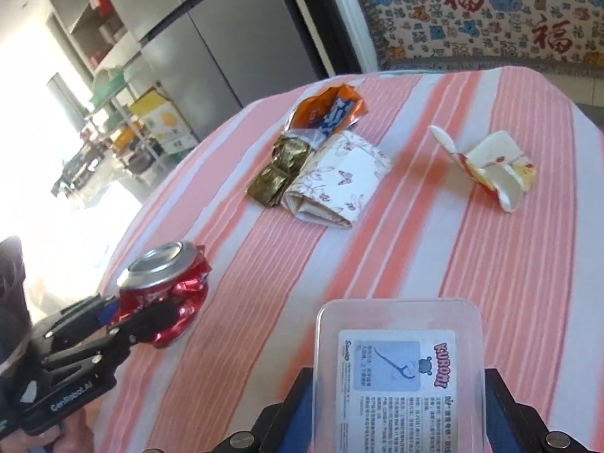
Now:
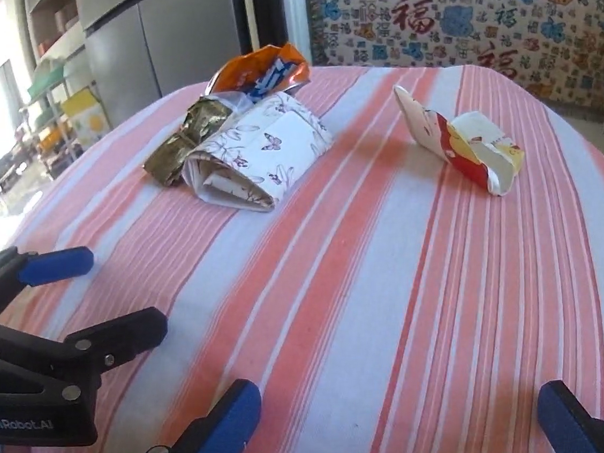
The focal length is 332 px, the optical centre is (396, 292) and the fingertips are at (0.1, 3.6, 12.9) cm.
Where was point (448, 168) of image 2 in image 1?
[477, 186]
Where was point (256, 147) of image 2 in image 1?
[334, 183]
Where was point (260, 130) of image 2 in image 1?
[335, 169]
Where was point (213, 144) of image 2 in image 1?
[302, 186]
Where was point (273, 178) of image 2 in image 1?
[349, 206]
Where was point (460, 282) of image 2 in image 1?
[472, 283]
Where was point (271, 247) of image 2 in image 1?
[352, 257]
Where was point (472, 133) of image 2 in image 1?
[497, 153]
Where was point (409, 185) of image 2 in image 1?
[447, 202]
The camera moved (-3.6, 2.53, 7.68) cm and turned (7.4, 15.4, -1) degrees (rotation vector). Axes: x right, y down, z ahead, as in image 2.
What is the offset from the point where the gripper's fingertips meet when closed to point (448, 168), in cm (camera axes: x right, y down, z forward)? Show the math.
In image 1: (477, 186)
Lens distortion: small
With the camera's turn undone = (477, 186) rotated by (-7.4, -15.4, 1) degrees = (386, 235)
Disparity in y = 235 − 168 = 67 px
Pixels from centre = 235 − 292 = -57 px
Depth = (focal length × move down − pixels from centre × move ahead) / disparity = (332 × 2.53 − (-57) × 7.68) / 67 = (839.96 − (-437.76)) / 67 = 1277.72 / 67 = 19.1 cm
Right of the camera ≈ 3.2 cm
Down from the camera ≈ -7.5 cm
Offset = (right, down, depth) − fingertips = (3.2, -7.5, 19.1) − (0.1, 3.6, 12.9) = (3.1, -11.1, 6.2) cm
Between the fingers? no
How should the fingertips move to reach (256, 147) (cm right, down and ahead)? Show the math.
In image 1: (334, 183)
Lens distortion: too large to triangulate
Depth by eye ≈ 16.1 cm
Right of the camera ≈ -7.8 cm
Down from the camera ≈ -8.1 cm
Offset = (right, down, depth) − fingertips = (-7.8, -8.1, 16.1) − (0.1, 3.6, 12.9) = (-7.9, -11.7, 3.2) cm
Between the fingers? no
